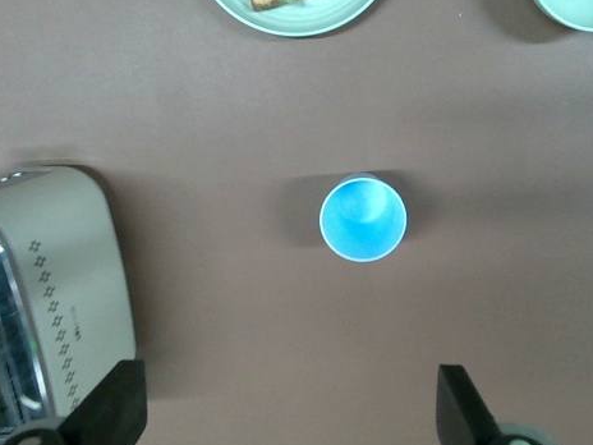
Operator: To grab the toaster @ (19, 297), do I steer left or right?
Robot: It's left for the toaster @ (19, 297).
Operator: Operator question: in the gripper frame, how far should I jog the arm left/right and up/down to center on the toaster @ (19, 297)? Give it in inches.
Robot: Move 8.6 inches to the left and 1.0 inches down.
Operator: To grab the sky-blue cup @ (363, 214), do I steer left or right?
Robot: It's right for the sky-blue cup @ (363, 214).
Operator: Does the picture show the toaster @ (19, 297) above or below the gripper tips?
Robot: In the picture, the toaster @ (19, 297) is above the gripper tips.
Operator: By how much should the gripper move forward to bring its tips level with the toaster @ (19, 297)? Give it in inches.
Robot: That'd be 8.1 inches.
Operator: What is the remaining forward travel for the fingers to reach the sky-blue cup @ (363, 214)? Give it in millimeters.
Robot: Roughly 363 millimeters ahead of the tips.
